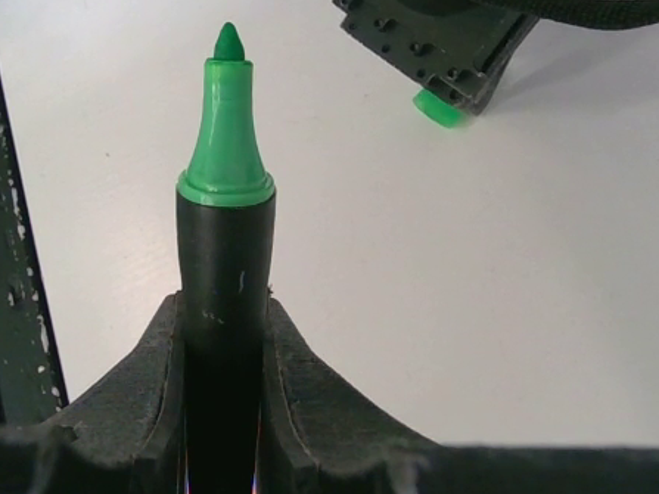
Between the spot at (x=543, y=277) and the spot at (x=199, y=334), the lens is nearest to the spot at (x=199, y=334).
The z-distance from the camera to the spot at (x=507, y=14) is 24 centimeters.
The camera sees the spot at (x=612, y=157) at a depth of 33 centimeters.
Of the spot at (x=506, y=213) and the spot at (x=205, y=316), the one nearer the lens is the spot at (x=205, y=316).
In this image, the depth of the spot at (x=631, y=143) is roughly 33 centimeters.
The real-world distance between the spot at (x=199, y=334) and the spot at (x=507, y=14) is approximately 19 centimeters.
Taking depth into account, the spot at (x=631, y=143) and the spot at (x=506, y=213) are 7 centimeters apart.
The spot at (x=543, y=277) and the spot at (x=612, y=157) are 7 centimeters apart.
